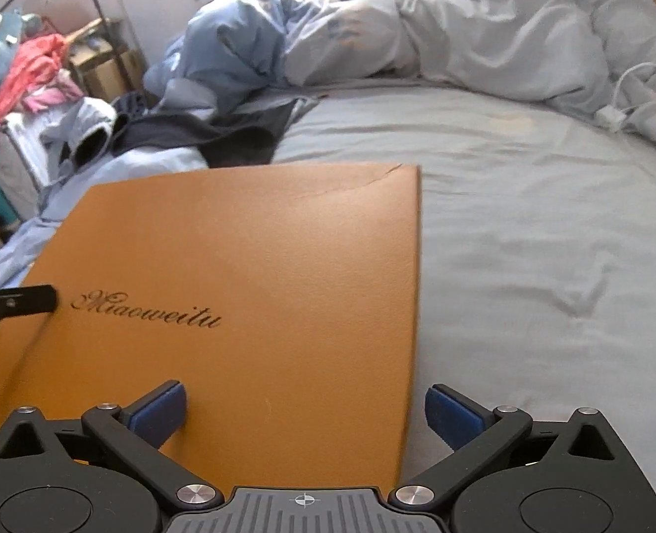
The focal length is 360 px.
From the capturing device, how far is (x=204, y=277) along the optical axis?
16.8 centimetres

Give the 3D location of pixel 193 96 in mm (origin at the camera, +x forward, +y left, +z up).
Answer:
(734, 291, 383)

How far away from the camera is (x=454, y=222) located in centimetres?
40.9

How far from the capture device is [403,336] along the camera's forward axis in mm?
136

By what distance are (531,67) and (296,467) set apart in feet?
2.63

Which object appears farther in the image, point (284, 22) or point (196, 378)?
point (284, 22)

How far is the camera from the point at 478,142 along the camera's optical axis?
0.54 m

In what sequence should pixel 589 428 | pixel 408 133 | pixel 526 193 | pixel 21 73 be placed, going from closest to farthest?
pixel 589 428, pixel 526 193, pixel 408 133, pixel 21 73

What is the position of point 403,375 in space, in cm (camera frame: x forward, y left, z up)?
(12.5, -2.7, -3.8)

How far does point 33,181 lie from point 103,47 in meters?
0.67

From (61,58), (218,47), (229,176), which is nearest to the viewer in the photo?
(229,176)

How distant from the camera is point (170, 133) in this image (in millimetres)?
611

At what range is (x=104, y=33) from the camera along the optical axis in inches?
45.19

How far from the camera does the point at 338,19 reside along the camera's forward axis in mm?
738

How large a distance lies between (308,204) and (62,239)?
0.17m

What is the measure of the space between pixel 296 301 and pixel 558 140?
1.933ft

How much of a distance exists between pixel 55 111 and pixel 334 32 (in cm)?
100.1

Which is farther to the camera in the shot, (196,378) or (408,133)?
(408,133)

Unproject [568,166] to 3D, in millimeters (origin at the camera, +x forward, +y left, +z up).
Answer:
(459, -358, 155)

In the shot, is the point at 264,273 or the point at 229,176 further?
the point at 229,176

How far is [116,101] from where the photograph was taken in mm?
857

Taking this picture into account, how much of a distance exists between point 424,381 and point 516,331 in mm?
95

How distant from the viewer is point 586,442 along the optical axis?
0.07 m
